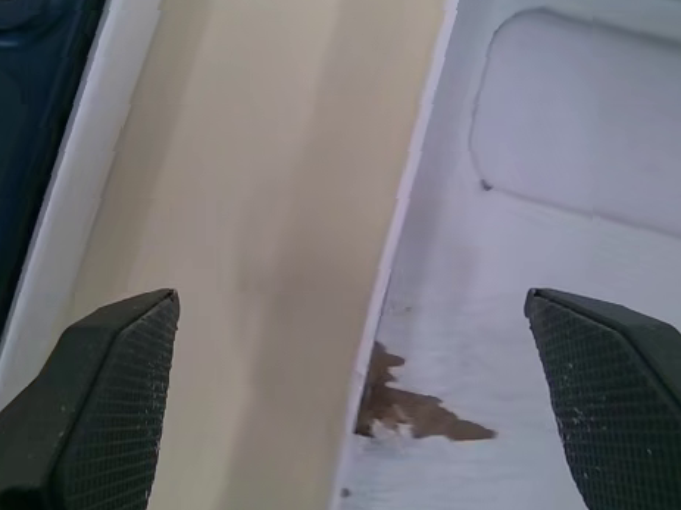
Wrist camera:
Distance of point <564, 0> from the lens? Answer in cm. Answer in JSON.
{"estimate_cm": 15.1}

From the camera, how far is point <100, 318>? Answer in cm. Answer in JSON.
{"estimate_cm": 8.0}

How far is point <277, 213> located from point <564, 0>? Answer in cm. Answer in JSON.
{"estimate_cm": 9.0}

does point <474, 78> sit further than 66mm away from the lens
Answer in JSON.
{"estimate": true}

